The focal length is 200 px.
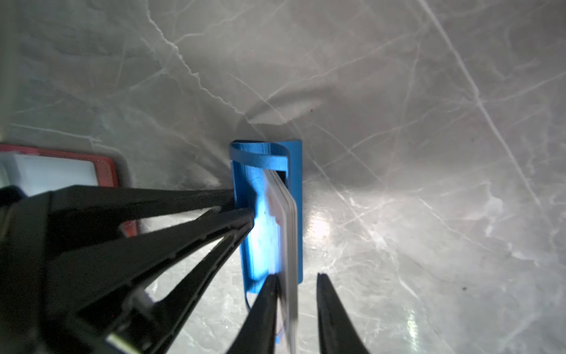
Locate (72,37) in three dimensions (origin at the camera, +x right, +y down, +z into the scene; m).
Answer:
(-0.139, -0.077, 0.123)

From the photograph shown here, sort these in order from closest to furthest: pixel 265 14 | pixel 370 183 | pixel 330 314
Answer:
pixel 330 314, pixel 265 14, pixel 370 183

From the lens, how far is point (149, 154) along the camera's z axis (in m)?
0.14

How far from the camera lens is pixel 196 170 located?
140mm

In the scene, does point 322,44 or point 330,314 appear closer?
point 330,314

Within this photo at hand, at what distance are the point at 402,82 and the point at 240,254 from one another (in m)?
0.14

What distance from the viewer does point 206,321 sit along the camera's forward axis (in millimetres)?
181

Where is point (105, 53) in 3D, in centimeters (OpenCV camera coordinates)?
(-12.0, -6.9, 12.4)

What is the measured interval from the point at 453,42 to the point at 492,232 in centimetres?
11.6

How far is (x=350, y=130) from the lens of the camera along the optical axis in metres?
0.12

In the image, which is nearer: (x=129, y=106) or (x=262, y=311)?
(x=262, y=311)

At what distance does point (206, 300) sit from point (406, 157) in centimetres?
19.3

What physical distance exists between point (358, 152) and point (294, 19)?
0.264 ft

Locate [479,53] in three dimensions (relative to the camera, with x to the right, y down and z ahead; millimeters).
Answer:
(97, -59, 105)

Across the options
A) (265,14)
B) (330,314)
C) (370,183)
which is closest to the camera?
(330,314)

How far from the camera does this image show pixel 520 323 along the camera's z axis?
0.15m

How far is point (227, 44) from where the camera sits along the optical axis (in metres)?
0.12

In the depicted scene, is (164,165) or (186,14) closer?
(186,14)

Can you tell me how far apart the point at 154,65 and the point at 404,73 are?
15.0 centimetres

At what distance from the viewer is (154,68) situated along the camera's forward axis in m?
0.12

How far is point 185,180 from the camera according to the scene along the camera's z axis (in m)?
0.14

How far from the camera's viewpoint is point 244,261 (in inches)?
5.35

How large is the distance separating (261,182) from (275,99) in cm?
4.8
